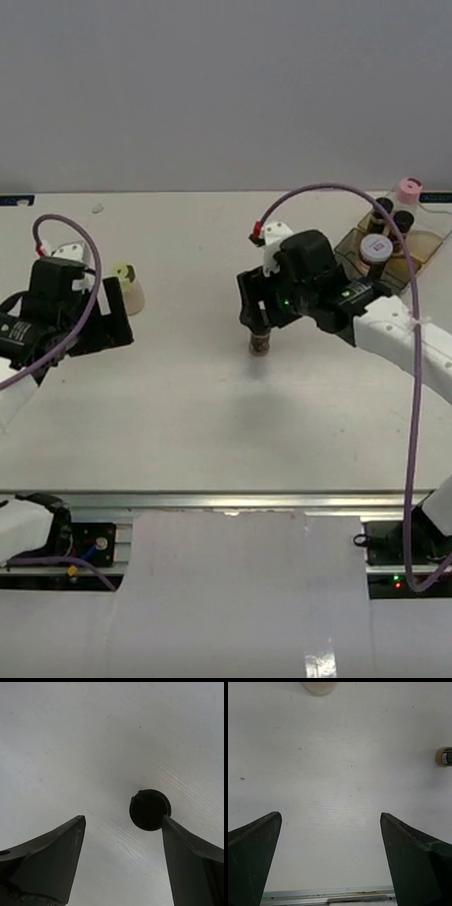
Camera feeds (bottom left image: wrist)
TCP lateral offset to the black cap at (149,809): right by 1 in
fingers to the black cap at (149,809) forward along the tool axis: 1 in
